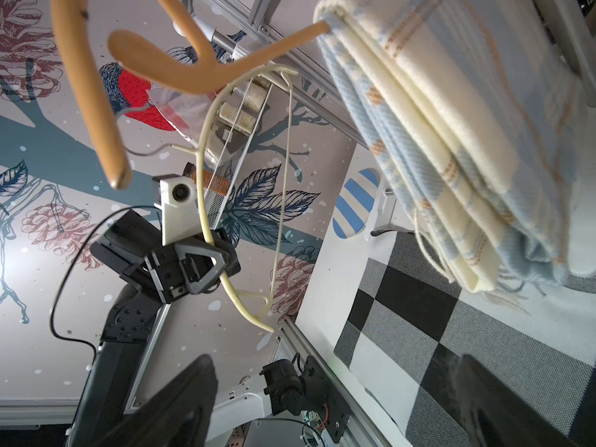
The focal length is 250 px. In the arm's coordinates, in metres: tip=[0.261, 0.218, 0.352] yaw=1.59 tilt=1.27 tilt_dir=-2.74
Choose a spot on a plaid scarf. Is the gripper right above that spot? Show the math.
Plaid scarf: at (460, 136)
Where the gripper would land: (583, 404)
Error right in the picture ≈ 0.058 m (as if seen from straight overhead; perspective puts the point's pixel left of the landing spot)
Error up in the picture ≈ 0.104 m
Picture right, in the arm's axes = (cos(yaw), sin(yaw)) = (cos(1.59), sin(1.59)) = (-0.019, 1.000)
Picture up, in the arm's axes = (-sin(yaw), cos(yaw)) = (-1.000, -0.019)
Move = error right × picture right + error up × picture up = 0.058 × (-0.019, 1.000) + 0.104 × (-1.000, -0.019) = (-0.105, 0.056) m
Target = tip + move = (0.261, 0.218) + (-0.105, 0.056) = (0.156, 0.274) m
Length of the move = √((-0.105)² + 0.056²) = 0.119 m
Lined up (within 0.02 m)? 0.119 ≥ 0.02, so no
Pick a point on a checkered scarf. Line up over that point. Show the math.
Checkered scarf: at (520, 353)
Where the gripper would land: (583, 404)
Error right in the picture ≈ -0.041 m
Error up in the picture ≈ 0.052 m
Picture right, in the arm's axes = (cos(yaw), sin(yaw)) = (cos(1.59), sin(1.59)) = (-0.019, 1.000)
Picture up, in the arm's axes = (-sin(yaw), cos(yaw)) = (-1.000, -0.019)
Move = error right × picture right + error up × picture up = -0.041 × (-0.019, 1.000) + 0.052 × (-1.000, -0.019) = (-0.051, -0.042) m
Target = tip + move = (0.261, 0.218) + (-0.051, -0.042) = (0.210, 0.176) m
Length of the move = √((-0.051)² + (-0.042)²) = 0.066 m
Already lined up (within 0.02 m)? 0.066 ≥ 0.02, so no
